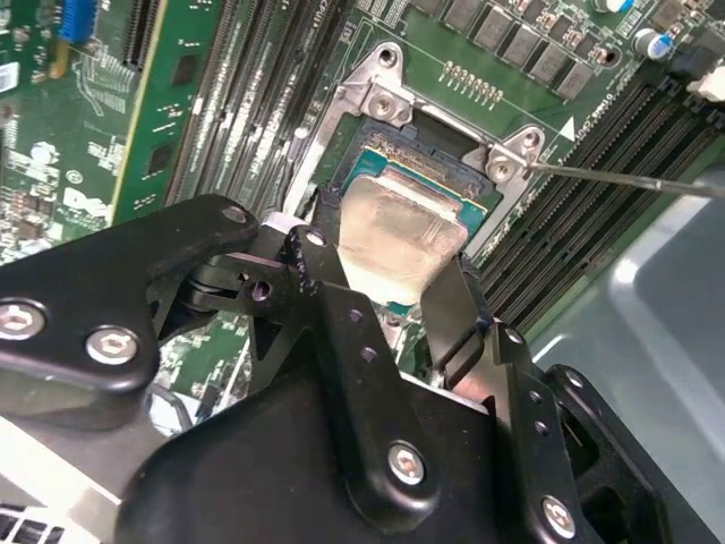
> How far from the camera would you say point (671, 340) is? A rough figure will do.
151 mm or so.
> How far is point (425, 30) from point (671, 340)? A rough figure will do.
It's about 130 mm.
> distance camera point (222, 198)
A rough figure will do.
109 mm from the camera.
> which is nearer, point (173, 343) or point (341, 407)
Closer: point (341, 407)
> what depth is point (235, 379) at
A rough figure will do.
225 mm from the camera.
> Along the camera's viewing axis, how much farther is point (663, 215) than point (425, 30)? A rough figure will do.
Just about 35 mm.
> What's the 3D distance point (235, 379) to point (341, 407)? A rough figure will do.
172 mm
